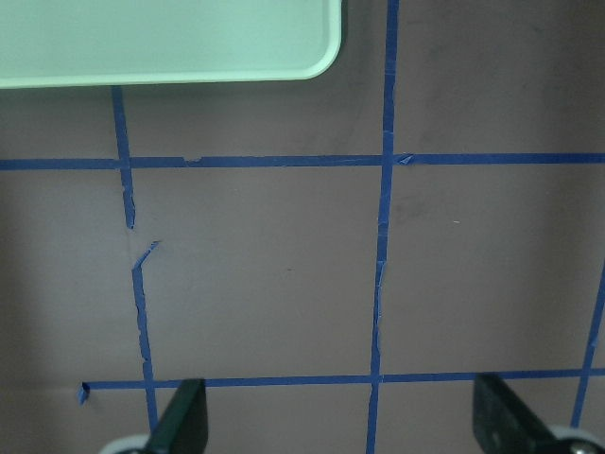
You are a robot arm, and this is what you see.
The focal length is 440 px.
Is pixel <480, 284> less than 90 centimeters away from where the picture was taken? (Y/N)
Y

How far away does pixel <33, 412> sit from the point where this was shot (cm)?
47.7 centimeters

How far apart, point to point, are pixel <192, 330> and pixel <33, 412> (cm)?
20.5 centimeters

